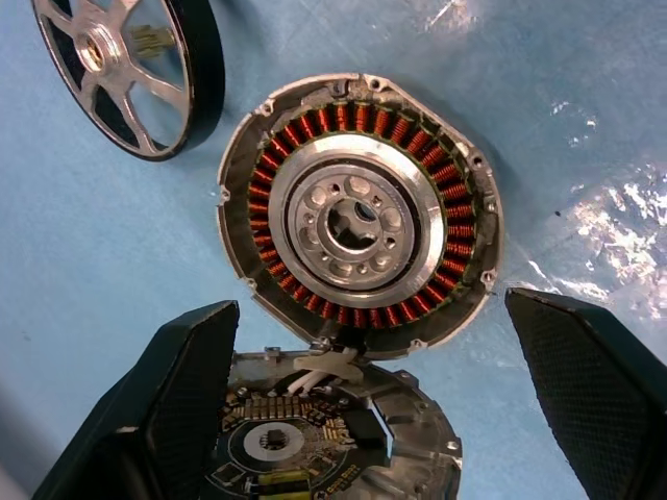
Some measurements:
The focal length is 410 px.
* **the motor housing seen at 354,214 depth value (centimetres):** 13.5
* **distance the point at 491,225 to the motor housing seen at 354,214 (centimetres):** 4.2
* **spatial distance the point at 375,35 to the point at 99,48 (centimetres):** 9.6
